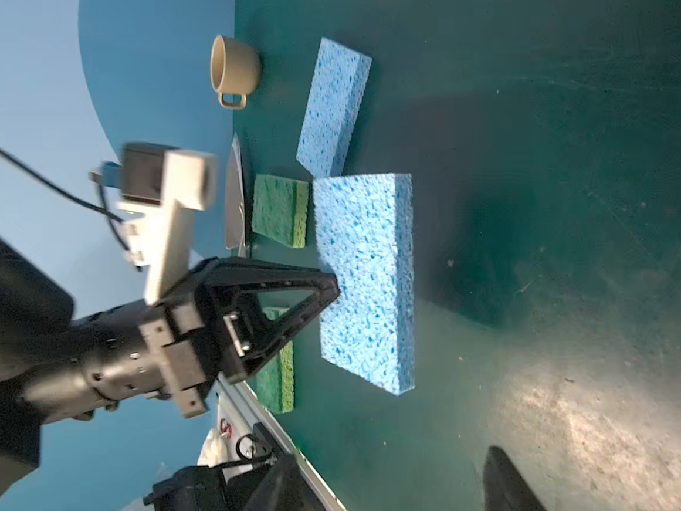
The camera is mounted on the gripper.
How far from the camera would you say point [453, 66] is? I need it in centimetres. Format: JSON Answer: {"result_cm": 27.0}
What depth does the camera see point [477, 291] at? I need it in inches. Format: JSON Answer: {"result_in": 10.1}
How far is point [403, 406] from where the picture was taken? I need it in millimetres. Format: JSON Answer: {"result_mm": 325}
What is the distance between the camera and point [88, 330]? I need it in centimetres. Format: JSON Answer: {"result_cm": 25.3}
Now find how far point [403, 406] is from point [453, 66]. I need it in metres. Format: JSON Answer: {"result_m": 0.248}
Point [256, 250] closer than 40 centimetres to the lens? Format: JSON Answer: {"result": false}
